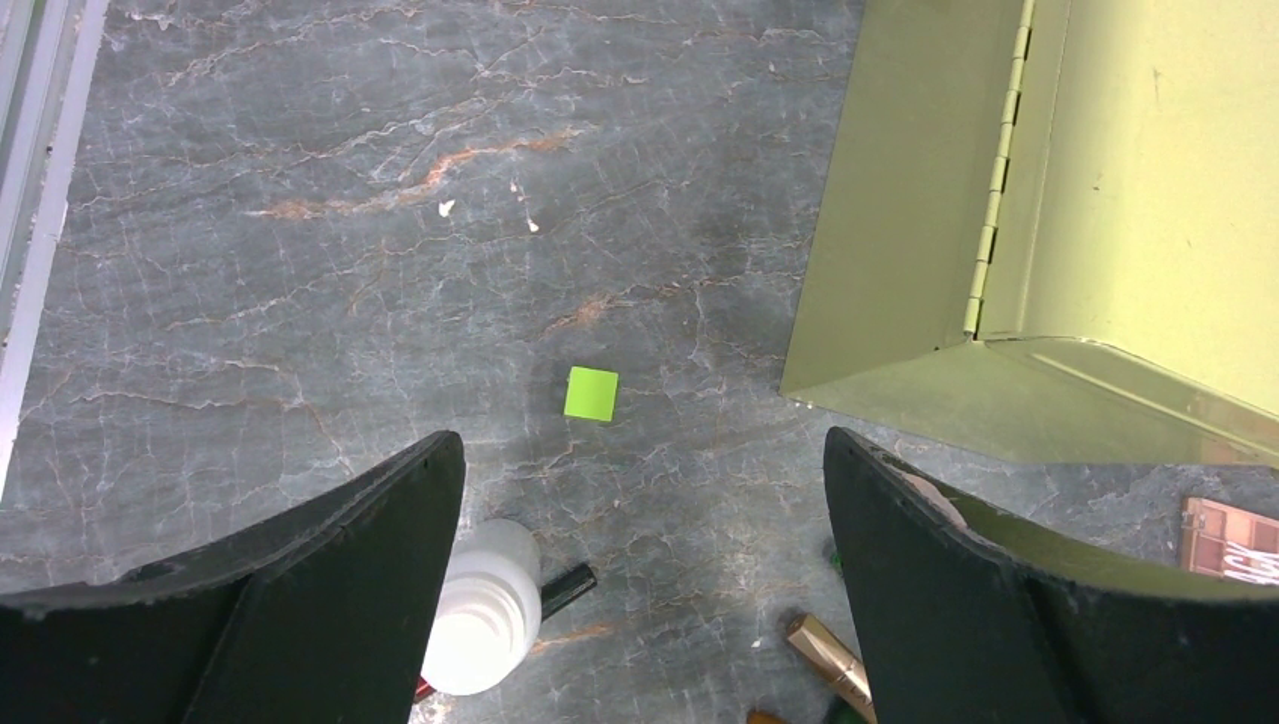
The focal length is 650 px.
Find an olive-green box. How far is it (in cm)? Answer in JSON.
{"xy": [1056, 210], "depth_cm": 18.8}
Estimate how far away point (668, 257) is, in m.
0.370
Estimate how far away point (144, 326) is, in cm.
32.2
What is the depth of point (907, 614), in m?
0.101
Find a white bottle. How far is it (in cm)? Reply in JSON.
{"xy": [483, 625], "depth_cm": 19.0}
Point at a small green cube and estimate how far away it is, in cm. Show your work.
Pixel: (591, 392)
Endpoints: (587, 420), (595, 368)
Size in the image = √((595 − 587)² + (420 − 368)²) = 53 px
True size ≈ 2.6 cm
Distance from the camera = focal length × true size ÷ size in the image = 650 × 2.6 ÷ 53 = 31.9 cm
